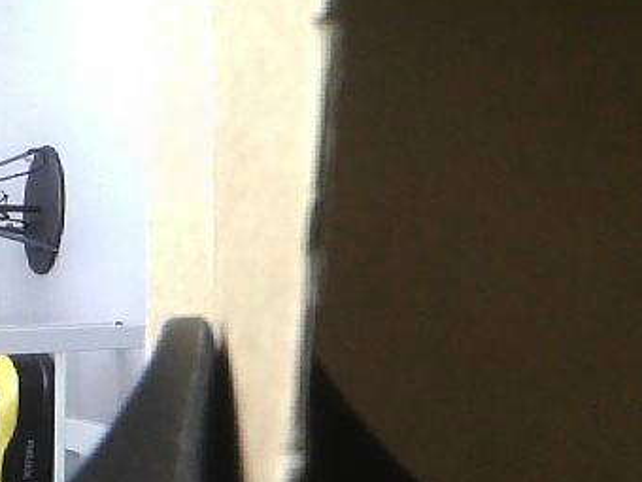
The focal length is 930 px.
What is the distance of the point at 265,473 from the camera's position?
8.6cm

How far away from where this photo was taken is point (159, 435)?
8.8 cm

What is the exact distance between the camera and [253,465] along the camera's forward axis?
0.09m

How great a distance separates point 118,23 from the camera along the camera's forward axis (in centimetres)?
260.9

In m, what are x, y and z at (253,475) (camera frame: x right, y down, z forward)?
(-0.006, 0.022, 0.090)

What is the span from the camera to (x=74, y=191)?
2791 mm

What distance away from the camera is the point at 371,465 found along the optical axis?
8.5 cm

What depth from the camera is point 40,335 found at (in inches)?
88.89

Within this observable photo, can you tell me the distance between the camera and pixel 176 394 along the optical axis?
3.75 inches

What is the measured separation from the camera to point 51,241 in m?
2.85
